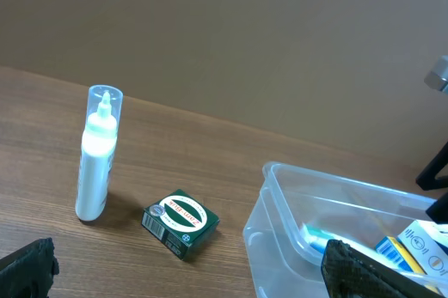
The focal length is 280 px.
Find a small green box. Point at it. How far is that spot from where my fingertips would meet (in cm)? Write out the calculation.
Where the fingertips would meet: at (187, 253), depth ≈ 9.5 cm
Small green box: at (179, 221), depth ≈ 29.7 cm
Ahead = object depth - fingertip depth = 29.7 - 9.5 = 20.2 cm
Right of the fingertips ≈ -1.1 cm
Down from the fingertips ≈ 3.7 cm
Total distance = √(ahead² + right² + down²) = √(20.2² + (-1.1)² + 3.7²) = 20.6 cm
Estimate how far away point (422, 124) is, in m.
0.65
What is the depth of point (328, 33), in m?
0.54
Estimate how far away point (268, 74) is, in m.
0.58
